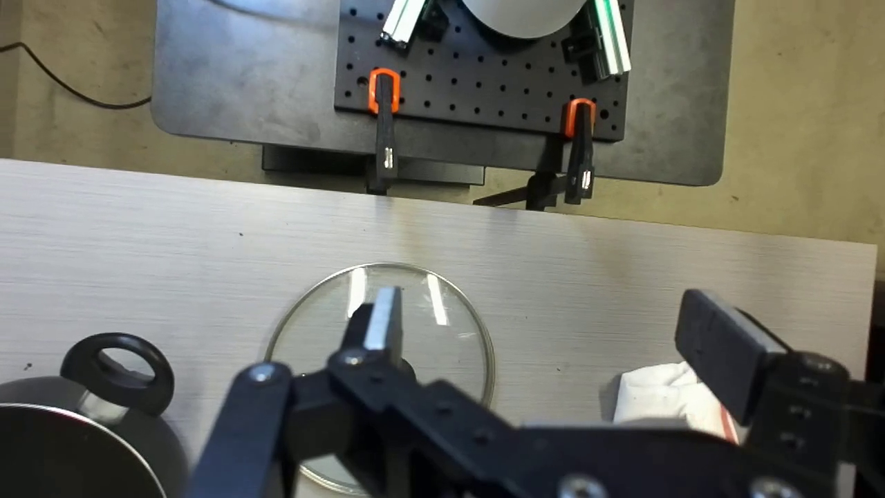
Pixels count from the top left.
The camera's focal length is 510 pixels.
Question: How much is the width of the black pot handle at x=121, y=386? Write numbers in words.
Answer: Five centimetres.

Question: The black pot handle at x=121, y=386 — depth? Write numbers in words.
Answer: Forty centimetres.

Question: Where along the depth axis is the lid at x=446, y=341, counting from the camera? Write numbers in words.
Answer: Fifty-six centimetres.

